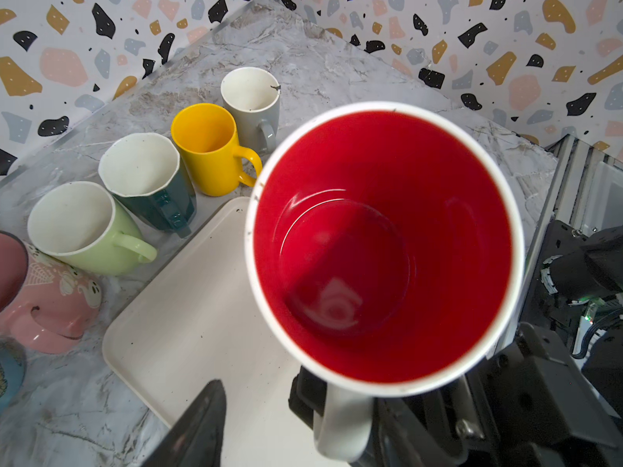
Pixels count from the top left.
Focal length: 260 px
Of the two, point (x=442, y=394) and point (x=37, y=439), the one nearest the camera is point (x=442, y=394).
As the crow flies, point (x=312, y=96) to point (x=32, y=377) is 57cm.
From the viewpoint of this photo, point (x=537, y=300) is 39cm away.
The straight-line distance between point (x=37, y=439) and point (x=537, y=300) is 65cm.
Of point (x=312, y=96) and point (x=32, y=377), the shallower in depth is point (x=32, y=377).
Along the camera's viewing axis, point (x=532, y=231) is 46cm out.
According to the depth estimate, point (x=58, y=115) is 42cm from the camera.
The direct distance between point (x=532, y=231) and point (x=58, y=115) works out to 81cm.
